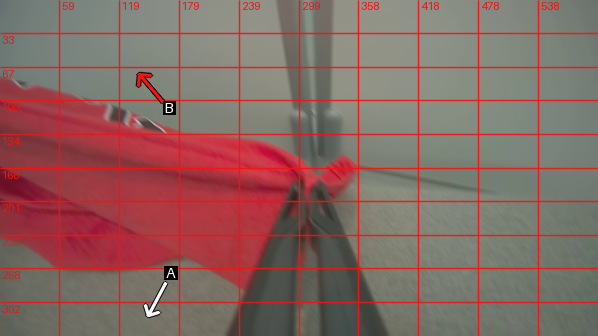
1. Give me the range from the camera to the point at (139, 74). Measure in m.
0.461 m
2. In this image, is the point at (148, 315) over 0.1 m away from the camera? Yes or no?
Yes
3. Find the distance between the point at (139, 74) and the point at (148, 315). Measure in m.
0.481 m
